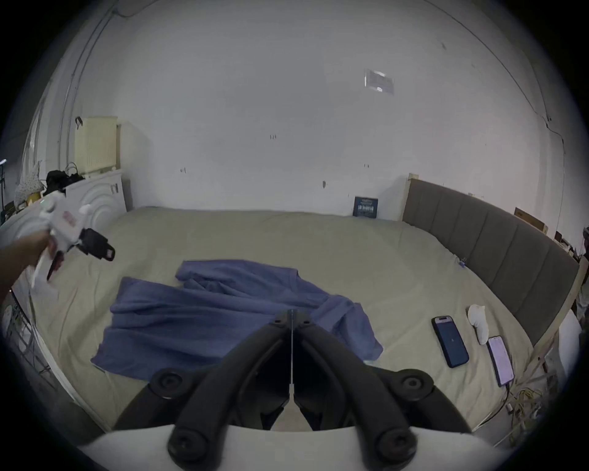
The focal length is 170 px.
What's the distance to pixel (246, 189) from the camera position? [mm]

around 1070mm

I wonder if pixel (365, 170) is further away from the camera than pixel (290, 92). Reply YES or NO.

YES

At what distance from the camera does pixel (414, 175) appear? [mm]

around 980mm

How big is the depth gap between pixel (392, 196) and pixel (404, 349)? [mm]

around 834mm

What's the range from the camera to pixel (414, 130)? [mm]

around 894mm

